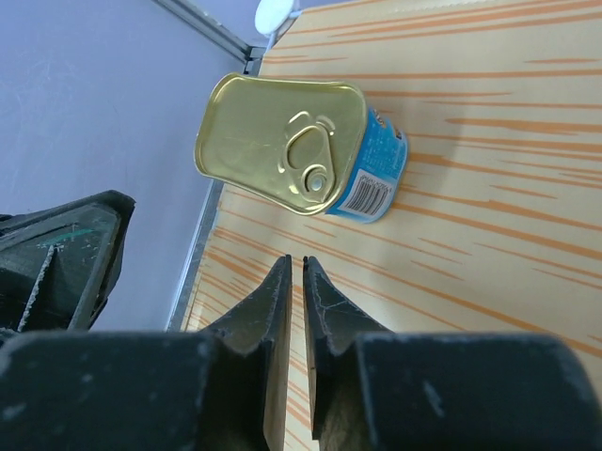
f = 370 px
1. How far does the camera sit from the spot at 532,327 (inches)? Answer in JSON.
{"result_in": 5.2}
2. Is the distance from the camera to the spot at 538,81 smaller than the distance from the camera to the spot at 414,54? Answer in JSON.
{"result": true}
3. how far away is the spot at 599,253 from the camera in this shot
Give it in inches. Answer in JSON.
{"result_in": 4.8}
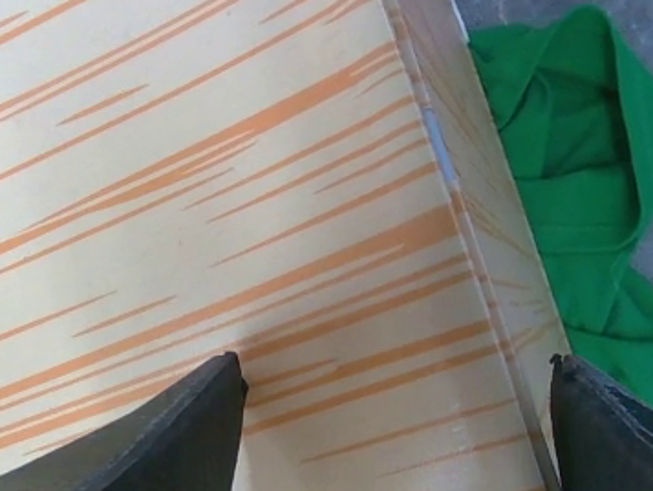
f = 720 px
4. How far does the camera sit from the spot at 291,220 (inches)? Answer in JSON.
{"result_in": 5.9}
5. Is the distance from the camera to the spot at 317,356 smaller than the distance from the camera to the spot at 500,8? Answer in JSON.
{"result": true}
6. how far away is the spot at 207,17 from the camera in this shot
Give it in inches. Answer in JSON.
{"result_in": 6.2}
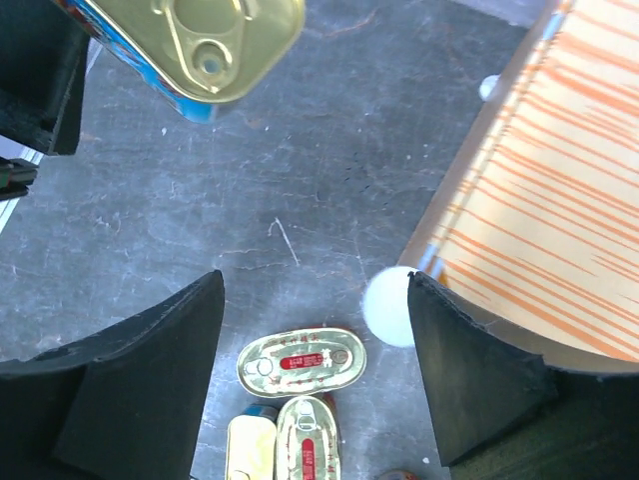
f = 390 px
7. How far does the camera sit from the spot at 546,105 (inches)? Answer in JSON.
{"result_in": 7.2}
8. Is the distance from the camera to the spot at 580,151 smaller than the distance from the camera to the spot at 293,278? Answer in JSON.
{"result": true}
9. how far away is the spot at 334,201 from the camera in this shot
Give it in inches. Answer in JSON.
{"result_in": 19.7}
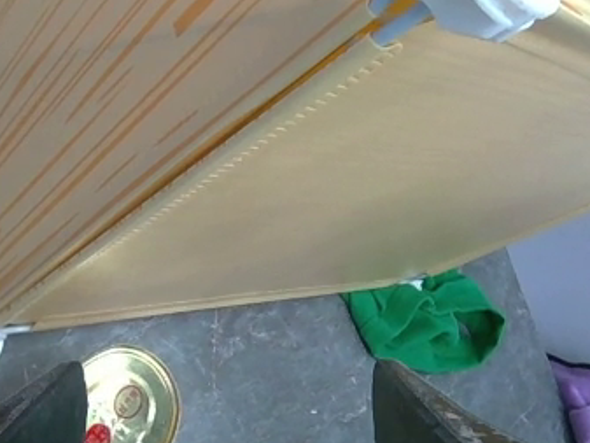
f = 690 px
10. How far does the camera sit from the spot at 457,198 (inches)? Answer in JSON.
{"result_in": 14.3}
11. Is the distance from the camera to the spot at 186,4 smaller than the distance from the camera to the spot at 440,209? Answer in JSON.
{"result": true}
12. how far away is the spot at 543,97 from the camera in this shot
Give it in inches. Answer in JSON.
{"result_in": 9.6}
